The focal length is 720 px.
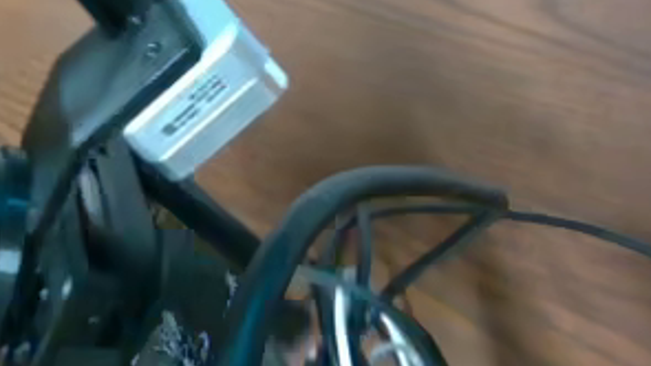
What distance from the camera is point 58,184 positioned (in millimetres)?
187

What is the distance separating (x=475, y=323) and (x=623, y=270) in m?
0.08

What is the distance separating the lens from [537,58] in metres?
0.50

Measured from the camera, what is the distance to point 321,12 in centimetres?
54.3

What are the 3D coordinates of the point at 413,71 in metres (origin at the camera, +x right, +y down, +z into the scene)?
(0.058, -0.077, 0.507)

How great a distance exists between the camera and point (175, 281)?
0.20 m

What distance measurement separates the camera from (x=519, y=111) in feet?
1.58

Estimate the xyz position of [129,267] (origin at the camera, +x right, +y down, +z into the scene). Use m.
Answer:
(-0.051, 0.022, 0.184)

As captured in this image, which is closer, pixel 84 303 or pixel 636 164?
pixel 84 303

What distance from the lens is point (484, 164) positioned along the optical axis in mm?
465

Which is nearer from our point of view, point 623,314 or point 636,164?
point 623,314

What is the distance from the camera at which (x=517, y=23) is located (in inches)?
20.30

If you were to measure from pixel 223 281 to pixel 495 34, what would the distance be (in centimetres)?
35.9

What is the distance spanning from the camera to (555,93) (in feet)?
1.59

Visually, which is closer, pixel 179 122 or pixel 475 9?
pixel 179 122

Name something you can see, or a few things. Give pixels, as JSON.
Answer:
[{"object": "black cord", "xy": [257, 296]}]

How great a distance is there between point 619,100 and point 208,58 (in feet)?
1.20

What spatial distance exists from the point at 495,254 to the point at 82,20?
37.1 centimetres
